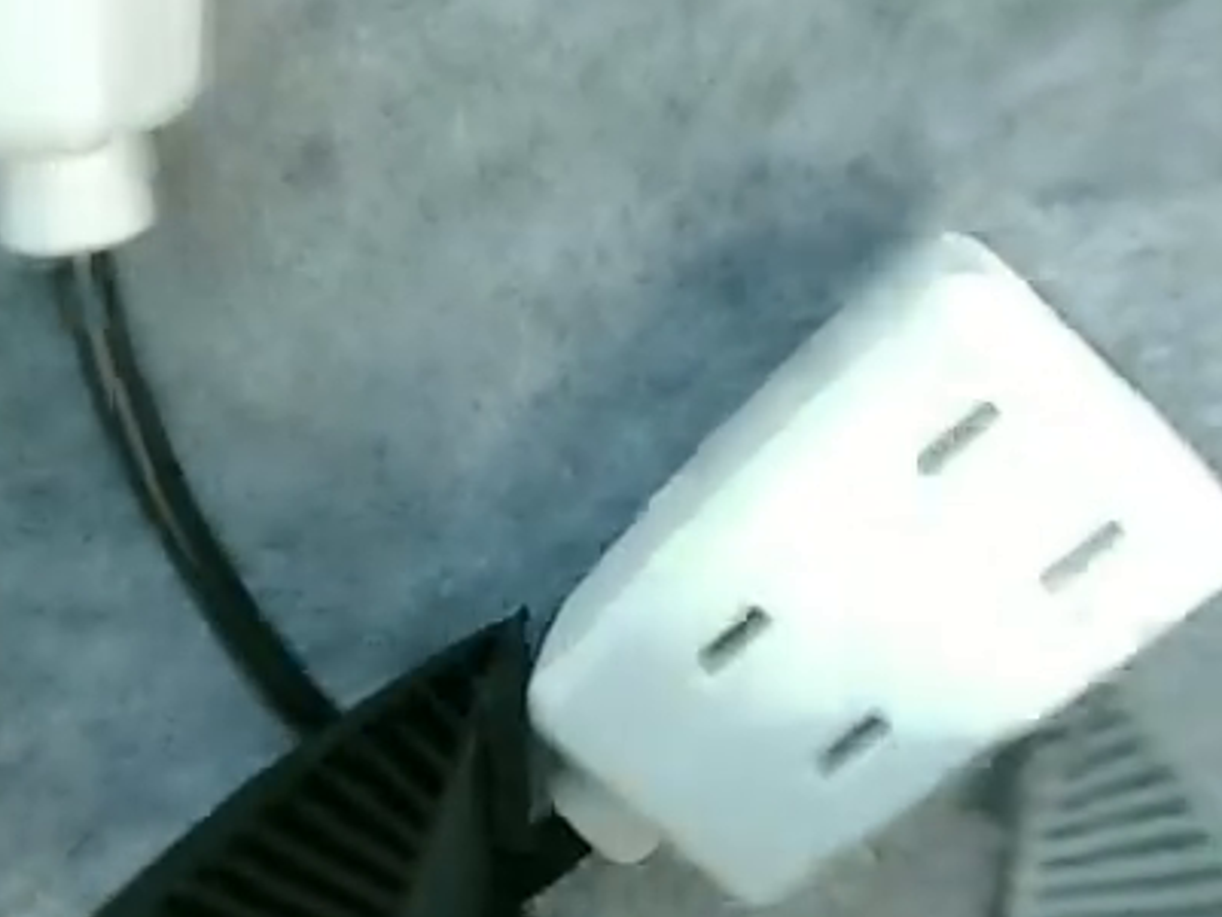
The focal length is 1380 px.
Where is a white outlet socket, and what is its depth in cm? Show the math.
Pixel: (891, 568)
Opposite edges: (702, 444), (988, 749)
Size in the image = √((988 − 702)² + (749 − 444)²) = 418 px
Real size ≈ 3.0 cm
Distance = focal length × real size / size in the image = 1380 × 3.0 / 418 = 9.9 cm
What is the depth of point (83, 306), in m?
0.11
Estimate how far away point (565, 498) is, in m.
0.11
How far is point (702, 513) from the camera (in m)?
0.10
